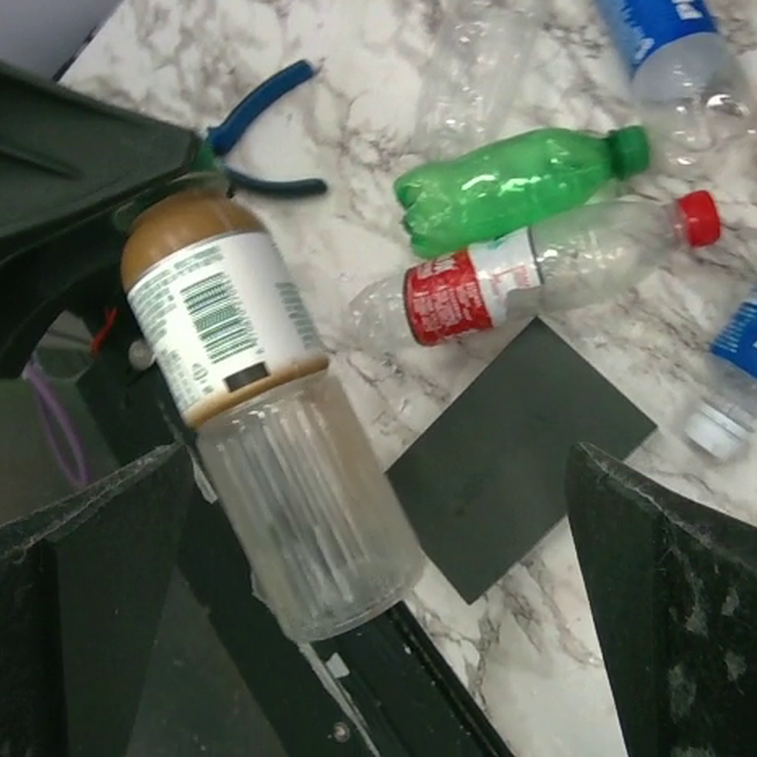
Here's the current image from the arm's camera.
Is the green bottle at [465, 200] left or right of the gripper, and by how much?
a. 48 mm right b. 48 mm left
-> a
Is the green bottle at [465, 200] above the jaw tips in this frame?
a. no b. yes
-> b
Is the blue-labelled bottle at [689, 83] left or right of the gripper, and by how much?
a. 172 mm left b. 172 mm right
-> b
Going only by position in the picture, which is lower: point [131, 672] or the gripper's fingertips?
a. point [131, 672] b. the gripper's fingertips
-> a
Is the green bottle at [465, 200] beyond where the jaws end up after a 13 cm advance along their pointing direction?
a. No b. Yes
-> b
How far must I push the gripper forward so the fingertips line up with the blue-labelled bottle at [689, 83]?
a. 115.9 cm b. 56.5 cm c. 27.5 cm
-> c
